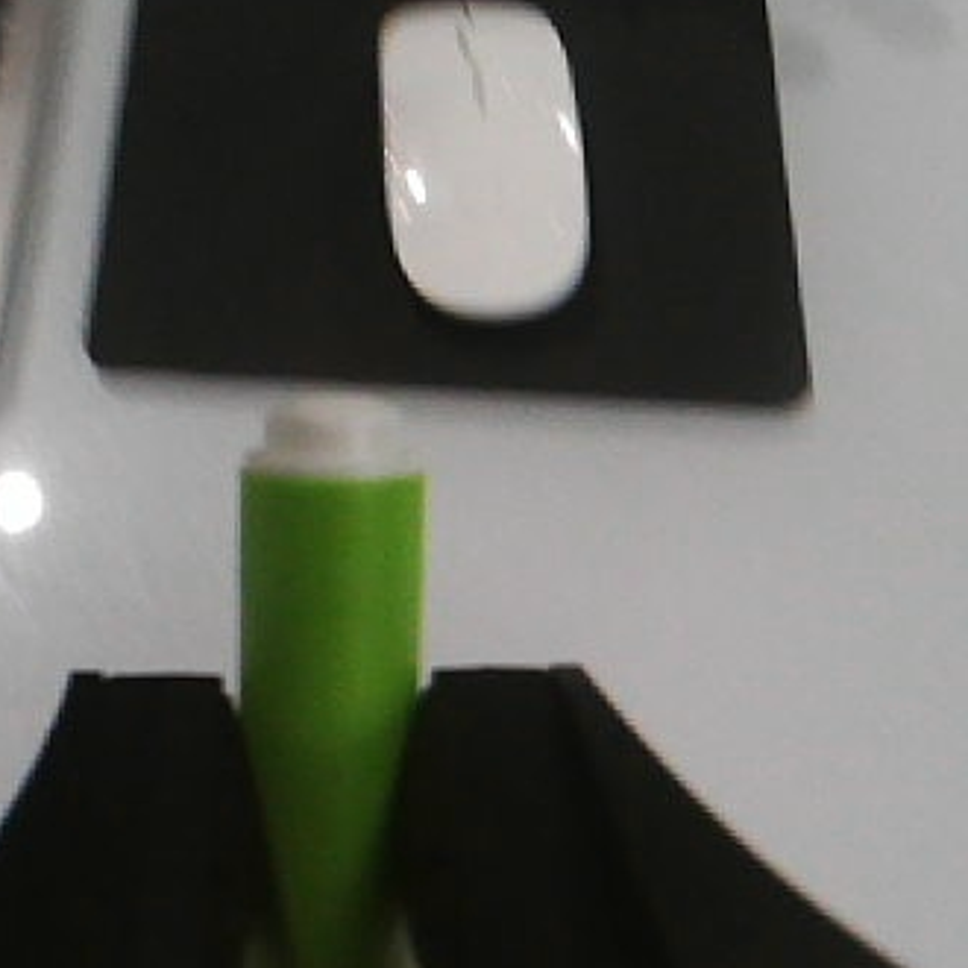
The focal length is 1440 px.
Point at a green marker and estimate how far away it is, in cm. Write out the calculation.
Position in the image: (330, 488)
Edge pixels: (253, 764), (397, 764)
Apparent size = 397 - 253 = 144 px
Real size ~ 1.1 cm
Distance = focal length * real size / apparent size = 1440 * 1.1 / 144 = 11.0 cm
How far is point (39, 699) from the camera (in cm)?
37.1
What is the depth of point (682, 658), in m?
0.37
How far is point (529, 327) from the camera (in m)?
0.42
